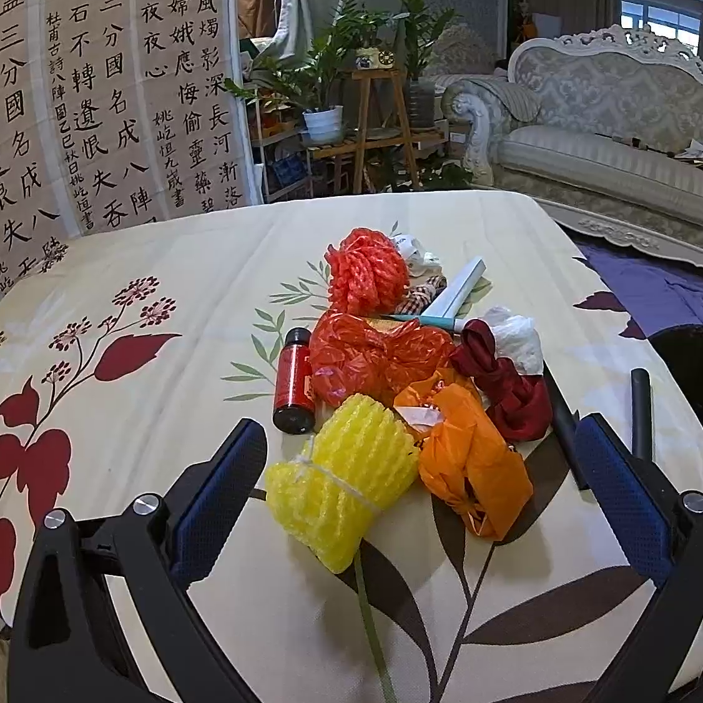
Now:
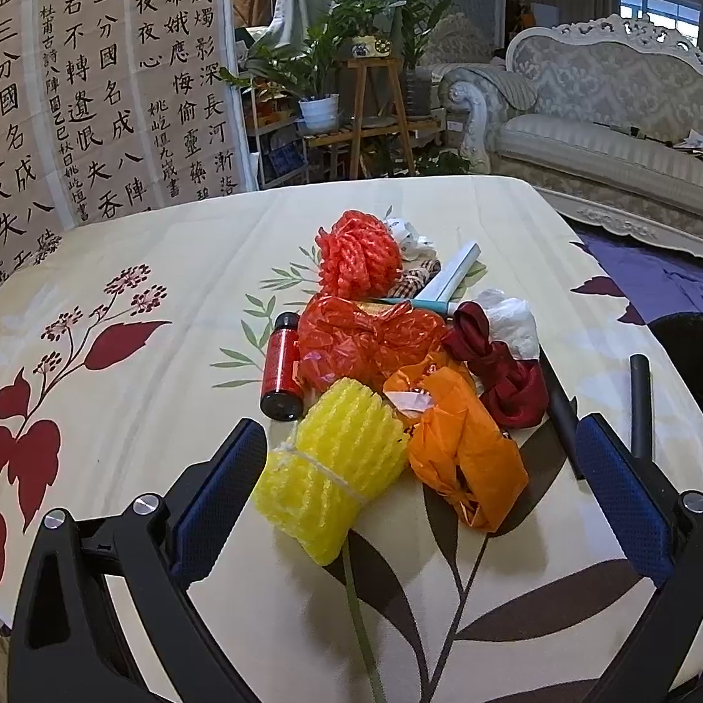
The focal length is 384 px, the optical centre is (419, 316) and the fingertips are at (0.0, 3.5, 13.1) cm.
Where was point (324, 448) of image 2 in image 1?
[340, 461]
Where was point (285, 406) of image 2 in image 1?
[297, 420]
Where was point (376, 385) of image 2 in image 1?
[386, 400]
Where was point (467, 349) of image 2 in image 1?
[474, 365]
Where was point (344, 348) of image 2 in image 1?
[356, 364]
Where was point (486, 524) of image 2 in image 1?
[493, 533]
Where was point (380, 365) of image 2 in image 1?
[390, 381]
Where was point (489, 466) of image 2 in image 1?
[497, 477]
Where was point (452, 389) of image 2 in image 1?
[461, 404]
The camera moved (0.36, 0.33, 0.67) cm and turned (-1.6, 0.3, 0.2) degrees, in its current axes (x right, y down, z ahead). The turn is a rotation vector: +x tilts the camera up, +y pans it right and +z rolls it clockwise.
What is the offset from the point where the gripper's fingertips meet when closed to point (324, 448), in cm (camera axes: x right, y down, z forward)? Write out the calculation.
Match in image 1: (340, 461)
Lens distortion: small
With the camera's turn undone = (340, 461) rotated by (1.6, -0.3, -0.2) degrees = (339, 449)
Shift in x = 339 - 324 = 15 px
Pixels from centre = 339 - 419 = -80 px
Depth = (focal length * move right - pixels from centre * move ahead) / shift = (384 * 0.36 - (-80) * 0.67) / 15 = (138.24 - (-53.6)) / 15 = 191.84 / 15 = 12.8 cm
Right of the camera: about -3.4 cm
Down from the camera: about 4.7 cm
From the fingertips = (right, down, depth) - fingertips = (-3.4, 4.7, 12.8) - (0.0, 3.5, 13.1) = (-3.4, 1.2, -0.3) cm
Between the fingers? maybe
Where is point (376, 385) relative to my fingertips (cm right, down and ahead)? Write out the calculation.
Match in image 1: (386, 400)
Lens distortion: small
With the camera's turn undone = (386, 400) rotated by (1.6, -0.3, -0.2) degrees = (384, 389)
Shift in x = 384 - 376 = 8 px, too small to triangulate
Depth by eye: about 19.3 cm
Right of the camera = (x - centre x) * depth / focal length = (376 - 419) * 19.3 / 384 = -2.2 cm
Down from the camera = (y - centre y) * depth / focal length = (385 - 316) * 19.3 / 384 = 3.5 cm
From the fingertips = (right, down, depth) - fingertips = (-2.2, 3.5, 19.3) - (0.0, 3.5, 13.1) = (-2.2, 0.0, 6.2) cm
Between the fingers? no
